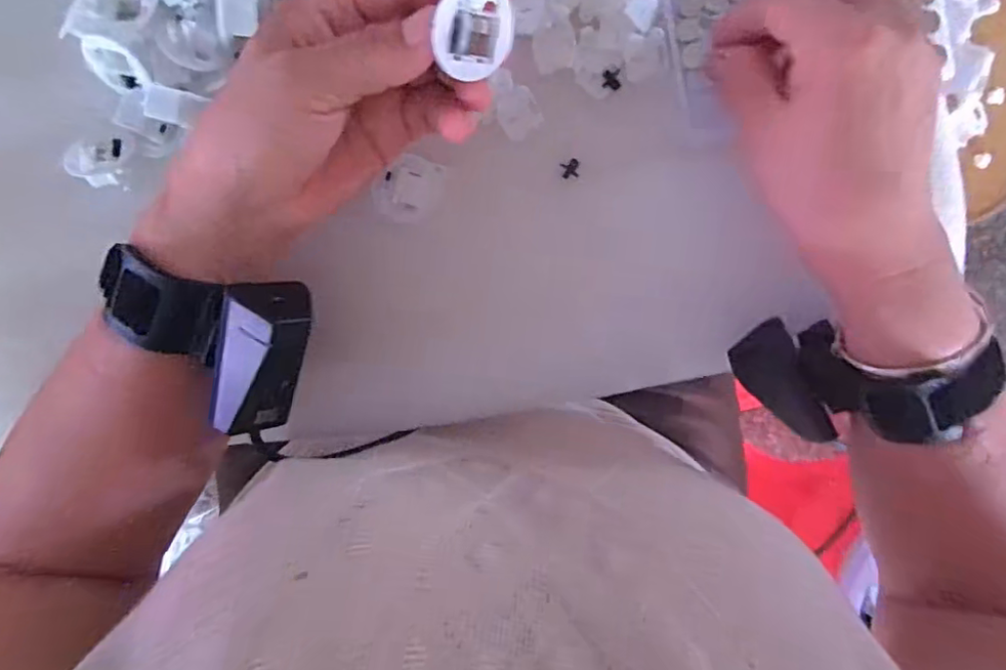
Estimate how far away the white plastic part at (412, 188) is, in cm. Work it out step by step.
Opposite edges: (428, 158), (388, 219)
True size ≈ 3.6 cm
Size in the image = √((428 − 388)² + (219 − 158)²) = 73 px
Focal length ≈ 600 px
Distance from the camera = focal length × true size / size in the image = 600 × 3.6 / 73 = 29.6 cm
